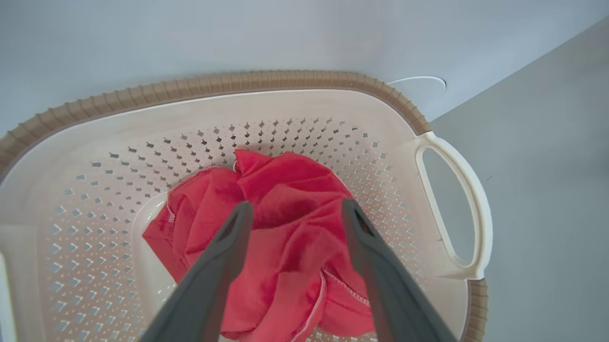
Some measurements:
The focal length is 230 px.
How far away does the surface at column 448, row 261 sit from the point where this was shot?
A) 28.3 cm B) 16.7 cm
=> B)
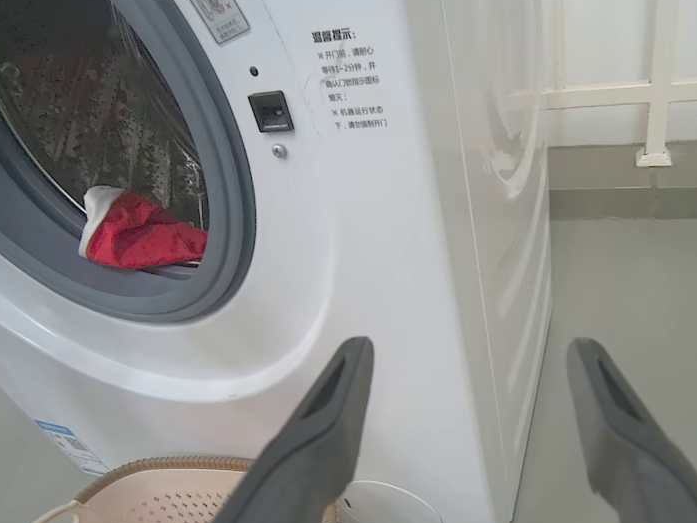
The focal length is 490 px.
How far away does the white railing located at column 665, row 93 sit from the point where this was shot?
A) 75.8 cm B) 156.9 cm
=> A)
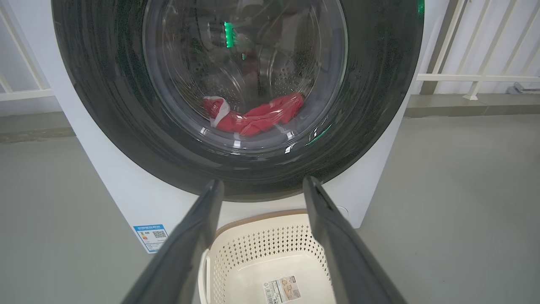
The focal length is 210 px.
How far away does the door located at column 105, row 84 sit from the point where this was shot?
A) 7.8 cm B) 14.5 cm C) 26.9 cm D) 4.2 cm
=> C)
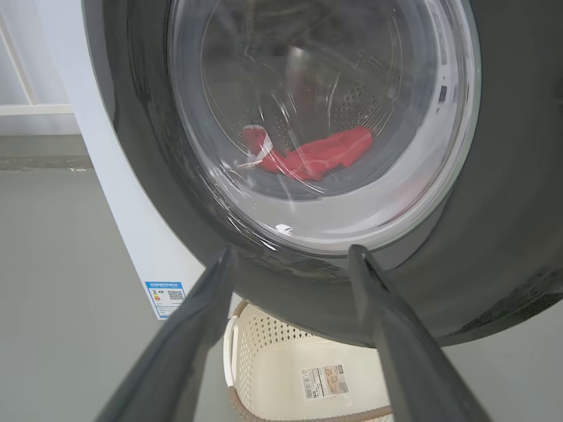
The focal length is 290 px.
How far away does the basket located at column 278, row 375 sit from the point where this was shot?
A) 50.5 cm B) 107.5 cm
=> A)
